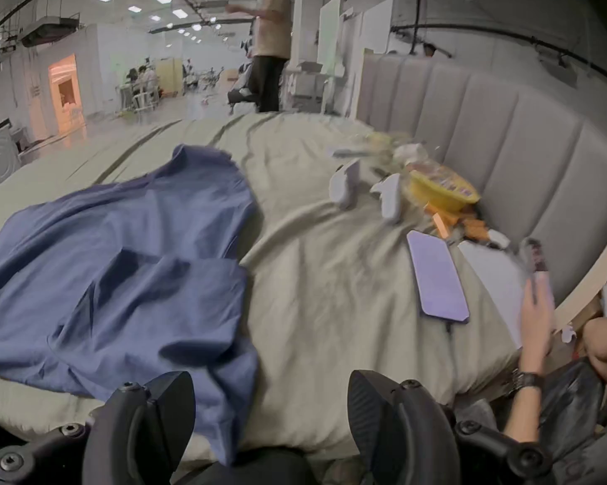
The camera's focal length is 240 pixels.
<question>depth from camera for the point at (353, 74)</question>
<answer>113.9 in</answer>
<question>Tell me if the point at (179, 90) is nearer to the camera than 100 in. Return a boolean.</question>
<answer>false</answer>
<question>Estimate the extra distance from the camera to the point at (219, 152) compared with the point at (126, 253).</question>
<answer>8.3 in</answer>
